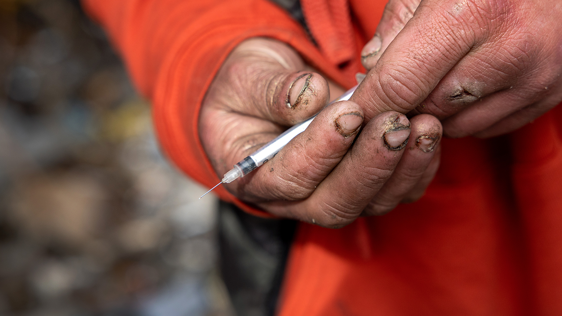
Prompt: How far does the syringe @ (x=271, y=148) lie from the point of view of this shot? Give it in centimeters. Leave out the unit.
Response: 17.2

